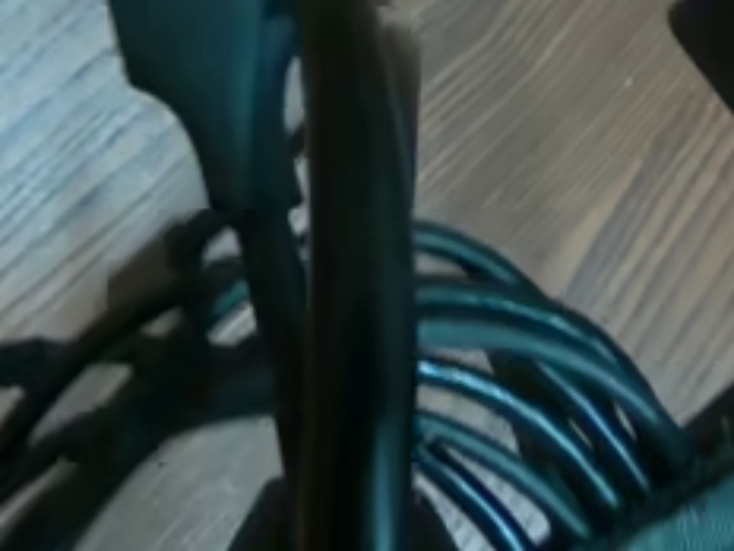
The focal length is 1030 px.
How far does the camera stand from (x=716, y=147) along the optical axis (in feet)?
1.235

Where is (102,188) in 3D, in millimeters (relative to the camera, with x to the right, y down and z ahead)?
(-81, -27, 314)

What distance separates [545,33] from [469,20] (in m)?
0.029

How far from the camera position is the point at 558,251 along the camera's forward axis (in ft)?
1.173

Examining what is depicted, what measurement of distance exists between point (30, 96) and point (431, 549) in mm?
262

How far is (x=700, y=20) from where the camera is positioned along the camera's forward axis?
6.41 inches

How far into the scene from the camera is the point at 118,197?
316 millimetres

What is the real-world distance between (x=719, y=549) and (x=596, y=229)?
244 mm

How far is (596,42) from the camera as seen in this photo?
362 millimetres

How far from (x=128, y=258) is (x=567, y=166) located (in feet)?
0.503

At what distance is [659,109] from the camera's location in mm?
369

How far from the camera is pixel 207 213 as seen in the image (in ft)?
1.037

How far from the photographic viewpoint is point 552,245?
1.172 feet

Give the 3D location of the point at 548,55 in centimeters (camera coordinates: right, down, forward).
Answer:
(6.4, -7.8, 35.7)

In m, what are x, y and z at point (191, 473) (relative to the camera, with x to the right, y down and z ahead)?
(-0.054, 0.060, 0.323)

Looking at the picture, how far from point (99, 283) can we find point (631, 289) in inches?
7.16

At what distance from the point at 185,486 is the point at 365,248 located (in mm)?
265

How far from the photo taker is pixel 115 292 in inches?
12.42
